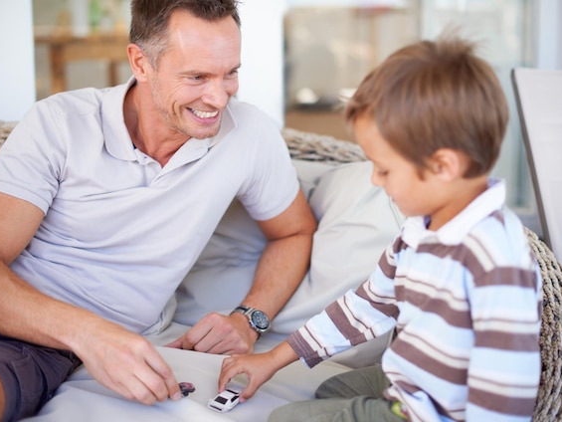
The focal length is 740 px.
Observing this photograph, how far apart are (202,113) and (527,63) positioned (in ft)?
7.13

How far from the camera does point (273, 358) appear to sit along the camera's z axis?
148 centimetres

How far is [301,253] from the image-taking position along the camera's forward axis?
201 cm

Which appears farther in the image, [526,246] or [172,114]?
[172,114]

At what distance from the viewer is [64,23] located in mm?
5628

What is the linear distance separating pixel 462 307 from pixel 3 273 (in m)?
0.99

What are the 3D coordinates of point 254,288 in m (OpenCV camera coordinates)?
(-0.07, 0.21, 1.99)

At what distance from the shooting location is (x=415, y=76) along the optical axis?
1.15 meters

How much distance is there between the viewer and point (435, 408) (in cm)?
119

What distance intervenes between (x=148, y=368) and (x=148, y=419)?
0.10 meters

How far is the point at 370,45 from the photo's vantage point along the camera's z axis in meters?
7.27

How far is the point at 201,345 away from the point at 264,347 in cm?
20

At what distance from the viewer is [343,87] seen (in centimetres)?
806

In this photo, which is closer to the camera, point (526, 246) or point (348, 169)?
point (526, 246)

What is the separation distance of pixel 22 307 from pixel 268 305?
633 mm

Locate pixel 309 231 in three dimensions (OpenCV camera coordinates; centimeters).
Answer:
(8, 6, 205)

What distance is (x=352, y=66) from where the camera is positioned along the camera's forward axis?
7.81 meters

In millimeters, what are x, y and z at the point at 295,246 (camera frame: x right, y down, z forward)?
(41, 96, 2017)

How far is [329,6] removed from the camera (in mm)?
7679

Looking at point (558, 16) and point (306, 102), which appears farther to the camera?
point (306, 102)

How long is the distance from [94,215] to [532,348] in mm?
1104

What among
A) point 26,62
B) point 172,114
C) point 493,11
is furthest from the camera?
point 493,11

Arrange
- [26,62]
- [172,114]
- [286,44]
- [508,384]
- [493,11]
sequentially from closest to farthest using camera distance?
[508,384] < [172,114] < [26,62] < [493,11] < [286,44]
